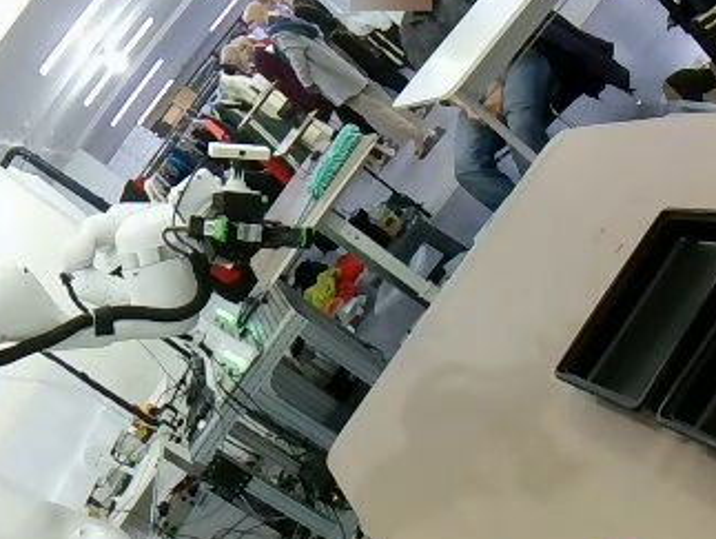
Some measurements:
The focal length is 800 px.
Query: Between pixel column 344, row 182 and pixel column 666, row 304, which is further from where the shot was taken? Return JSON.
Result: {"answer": "pixel column 344, row 182"}
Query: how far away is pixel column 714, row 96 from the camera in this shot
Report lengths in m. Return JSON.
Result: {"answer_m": 2.45}
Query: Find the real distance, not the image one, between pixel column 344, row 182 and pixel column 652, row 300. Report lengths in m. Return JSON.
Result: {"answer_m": 1.83}
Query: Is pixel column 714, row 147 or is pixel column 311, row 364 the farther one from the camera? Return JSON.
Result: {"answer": "pixel column 311, row 364"}
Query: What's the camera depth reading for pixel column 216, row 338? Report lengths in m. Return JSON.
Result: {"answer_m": 2.87}
